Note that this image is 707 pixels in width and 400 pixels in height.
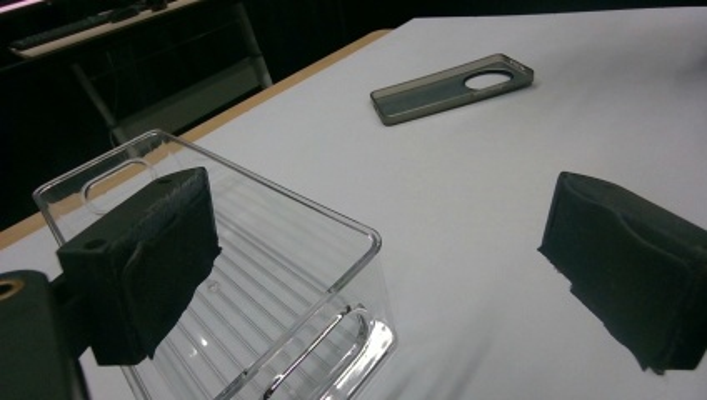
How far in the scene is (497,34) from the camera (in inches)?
20.66

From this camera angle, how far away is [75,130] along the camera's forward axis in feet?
5.438

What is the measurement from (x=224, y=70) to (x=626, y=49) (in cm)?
176.0

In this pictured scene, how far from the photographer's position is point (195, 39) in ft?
5.932

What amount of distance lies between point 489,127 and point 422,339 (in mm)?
224

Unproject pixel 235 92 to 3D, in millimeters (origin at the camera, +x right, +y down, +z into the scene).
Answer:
(-598, -552, 1845)

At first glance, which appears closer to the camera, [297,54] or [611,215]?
[611,215]

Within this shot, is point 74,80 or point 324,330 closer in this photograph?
point 324,330

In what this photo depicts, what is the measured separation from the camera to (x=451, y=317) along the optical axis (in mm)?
197

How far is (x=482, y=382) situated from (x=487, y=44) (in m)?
0.469

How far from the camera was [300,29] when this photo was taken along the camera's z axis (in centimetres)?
239.0

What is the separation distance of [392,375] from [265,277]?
0.361 ft

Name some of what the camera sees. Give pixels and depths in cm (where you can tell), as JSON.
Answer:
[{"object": "grey case", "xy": [451, 87], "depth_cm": 41.5}, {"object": "clear tray", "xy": [250, 275]}]

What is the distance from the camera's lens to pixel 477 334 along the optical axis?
0.612 ft

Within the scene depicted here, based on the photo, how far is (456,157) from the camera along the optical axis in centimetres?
31.2

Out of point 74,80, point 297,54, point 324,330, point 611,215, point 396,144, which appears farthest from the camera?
point 297,54

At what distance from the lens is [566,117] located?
32.4 centimetres

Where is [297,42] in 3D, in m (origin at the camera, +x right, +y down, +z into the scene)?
(-0.370, -1.056, 2.412)
